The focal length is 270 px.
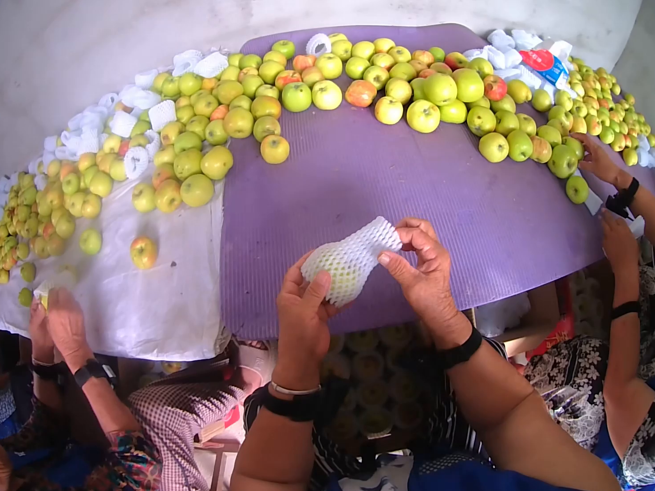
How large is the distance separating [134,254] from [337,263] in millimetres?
387

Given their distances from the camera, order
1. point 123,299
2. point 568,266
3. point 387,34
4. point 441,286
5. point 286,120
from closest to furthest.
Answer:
1. point 441,286
2. point 568,266
3. point 123,299
4. point 286,120
5. point 387,34

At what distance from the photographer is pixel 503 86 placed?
1.397 ft

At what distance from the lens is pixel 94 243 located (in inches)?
17.93

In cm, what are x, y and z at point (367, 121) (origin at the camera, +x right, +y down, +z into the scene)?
(8.4, -25.7, 52.1)

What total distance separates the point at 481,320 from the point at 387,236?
57.2 centimetres

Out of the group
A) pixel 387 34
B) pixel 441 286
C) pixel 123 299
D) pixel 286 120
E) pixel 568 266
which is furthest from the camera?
pixel 387 34

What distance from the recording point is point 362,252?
1.026ft

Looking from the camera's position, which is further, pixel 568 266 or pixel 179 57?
pixel 179 57

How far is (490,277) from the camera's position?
1.282ft

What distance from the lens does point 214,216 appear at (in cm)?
47.7

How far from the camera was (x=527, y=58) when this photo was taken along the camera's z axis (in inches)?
19.90

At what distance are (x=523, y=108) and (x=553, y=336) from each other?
0.660 m

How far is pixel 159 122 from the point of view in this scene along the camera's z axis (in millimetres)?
517

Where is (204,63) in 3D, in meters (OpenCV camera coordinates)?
(-0.315, -0.463, 0.530)

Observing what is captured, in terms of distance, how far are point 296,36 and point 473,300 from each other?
80.7 cm

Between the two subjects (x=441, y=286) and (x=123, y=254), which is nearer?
(x=441, y=286)

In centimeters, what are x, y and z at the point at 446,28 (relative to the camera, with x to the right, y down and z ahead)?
(40.2, -71.1, 62.0)

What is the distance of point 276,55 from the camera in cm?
58.0

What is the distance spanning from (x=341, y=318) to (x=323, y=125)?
1.246 feet

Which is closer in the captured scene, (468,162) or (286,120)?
(468,162)

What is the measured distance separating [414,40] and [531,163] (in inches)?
18.91

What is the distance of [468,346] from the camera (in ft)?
0.904
